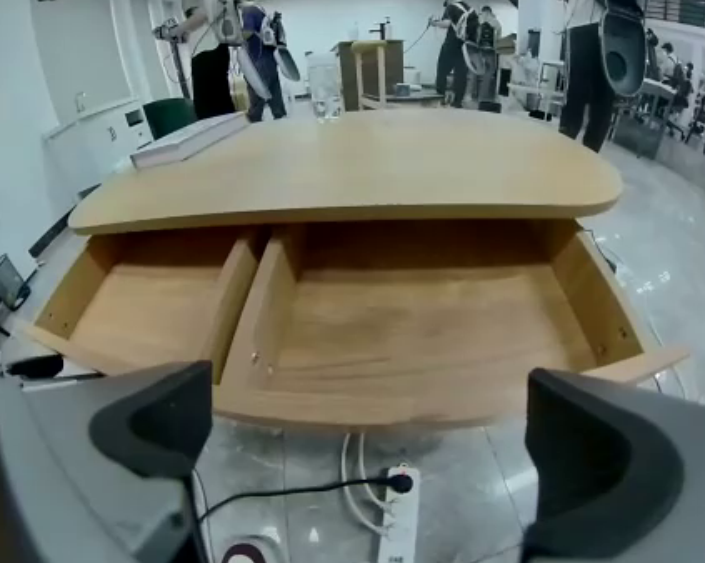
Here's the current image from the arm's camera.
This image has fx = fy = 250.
Out of the surface at <427, 328> and the surface at <409, 139>, the one further from the camera is the surface at <409, 139>.
The depth of the surface at <382, 302> is 10.4 in.
The surface at <259, 234> and the surface at <185, 249> differ in depth, and the closer of them is the surface at <259, 234>.
Between the surface at <215, 398> and the surface at <185, 249>, the distance is 12.0 in.
From where the picture was taken, the surface at <540, 120> is about 56.6 in away.
